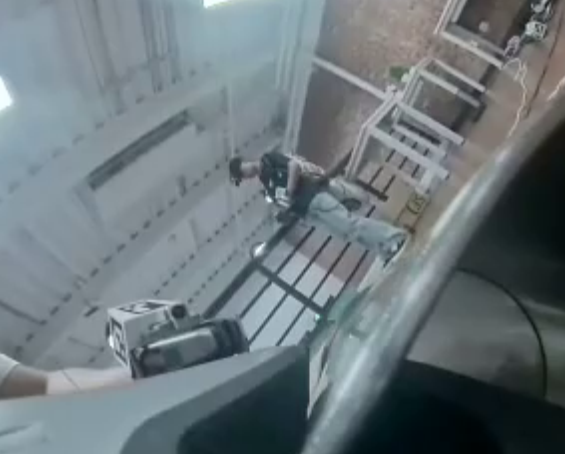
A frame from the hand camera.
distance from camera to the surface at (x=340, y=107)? Relative to the camera, the surface at (x=340, y=107) sits at a depth of 4.142 meters.
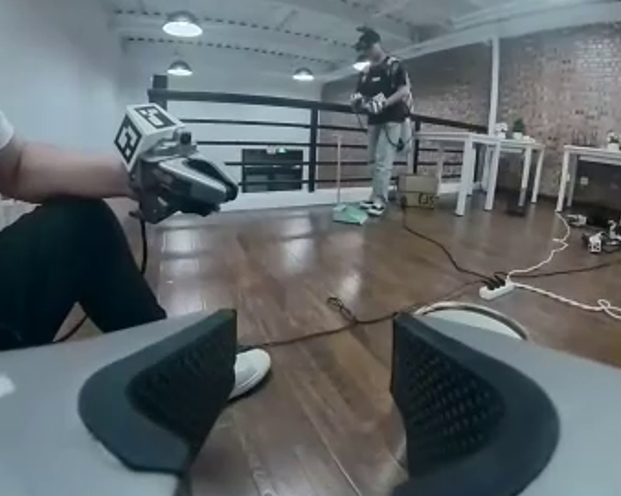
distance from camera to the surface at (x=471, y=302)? Relative to the camera, the surface at (x=471, y=302) sits at a depth of 1.029 meters.
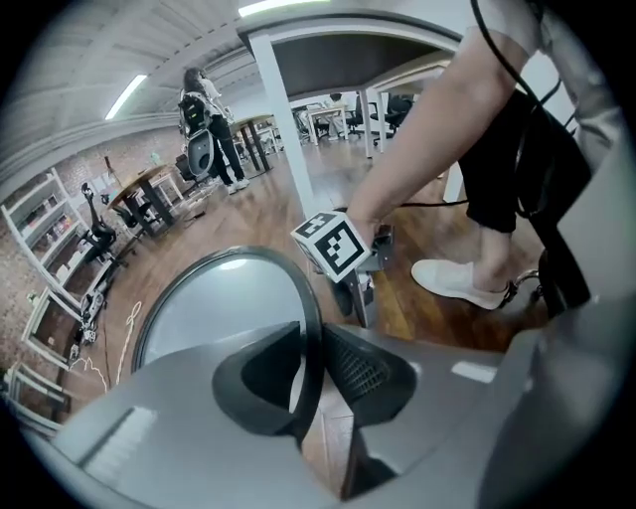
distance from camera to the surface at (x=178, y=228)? Relative to the camera, the surface at (x=178, y=228) sits at a depth of 1.236 meters.
